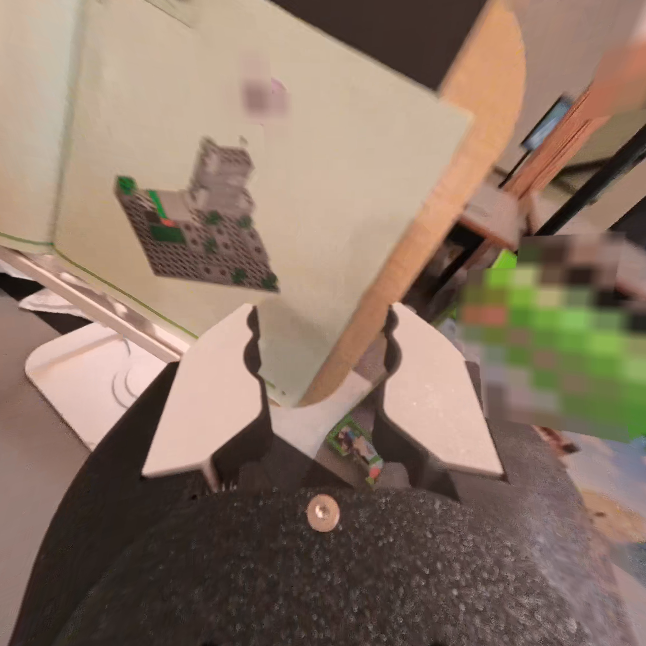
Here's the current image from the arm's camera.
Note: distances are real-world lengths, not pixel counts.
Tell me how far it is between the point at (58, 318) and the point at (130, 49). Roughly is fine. Approx. 0.33 m
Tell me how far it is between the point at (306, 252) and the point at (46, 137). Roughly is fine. Approx. 0.15 m
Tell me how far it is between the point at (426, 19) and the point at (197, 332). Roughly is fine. Approx. 0.19 m
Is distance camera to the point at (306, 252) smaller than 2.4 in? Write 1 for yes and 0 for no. 0
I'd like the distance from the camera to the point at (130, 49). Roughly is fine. Approx. 0.13 m
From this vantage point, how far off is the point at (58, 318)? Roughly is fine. Approx. 0.33 m
